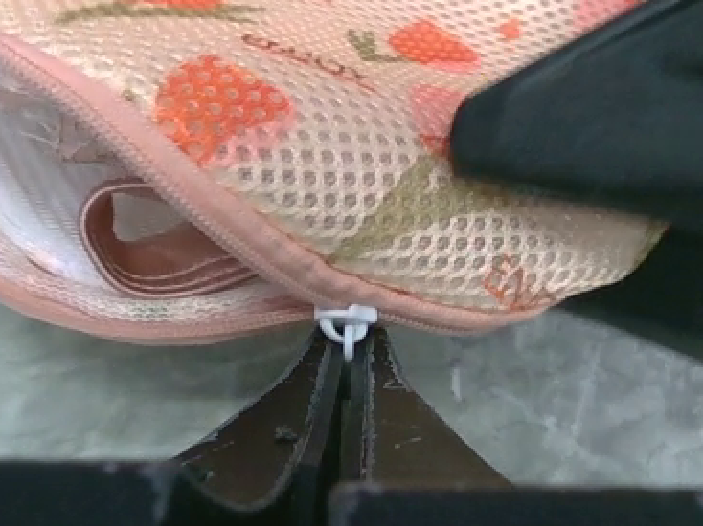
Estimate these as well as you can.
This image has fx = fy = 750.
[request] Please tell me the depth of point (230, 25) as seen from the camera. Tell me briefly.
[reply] It's 13.4 cm away.
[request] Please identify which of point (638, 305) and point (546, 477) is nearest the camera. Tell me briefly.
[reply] Closer: point (638, 305)
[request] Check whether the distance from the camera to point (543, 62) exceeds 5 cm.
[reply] Yes.
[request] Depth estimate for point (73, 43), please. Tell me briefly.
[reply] Roughly 11.7 cm from the viewpoint.
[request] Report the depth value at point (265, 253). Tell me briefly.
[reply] I'd say 11.8 cm.
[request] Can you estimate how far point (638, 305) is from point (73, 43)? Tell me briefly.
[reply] About 12.3 cm, straight-line.
